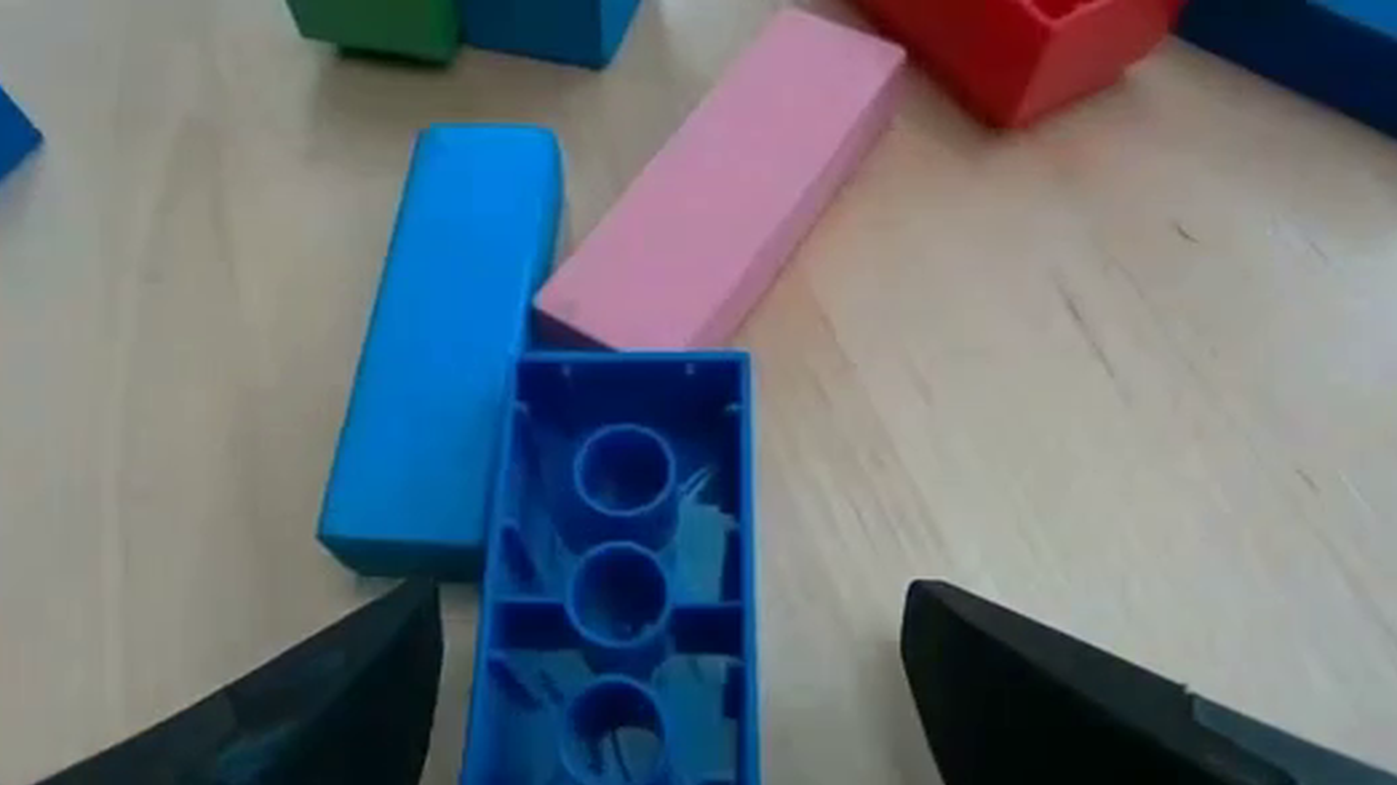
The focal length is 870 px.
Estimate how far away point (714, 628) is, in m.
0.101
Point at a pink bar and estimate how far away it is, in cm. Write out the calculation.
Pixel: (722, 185)
Edges: (673, 137), (796, 243)
Span in the image = √((796 − 673)² + (243 − 137)²) = 162 px
Actual span ≈ 2.6 cm
Distance from the camera = focal length × actual span / span in the image = 870 × 2.6 / 162 = 14.0 cm
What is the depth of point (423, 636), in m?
0.096
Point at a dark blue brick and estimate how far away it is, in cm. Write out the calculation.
Pixel: (615, 655)
Edges: (482, 627), (751, 627)
Span in the image = 751 − 482 = 269 px
Actual span ≈ 3.1 cm
Distance from the camera = focal length × actual span / span in the image = 870 × 3.1 / 269 = 10.0 cm
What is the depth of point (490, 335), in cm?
12.5
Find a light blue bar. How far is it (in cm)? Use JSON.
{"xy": [439, 337], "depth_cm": 12.6}
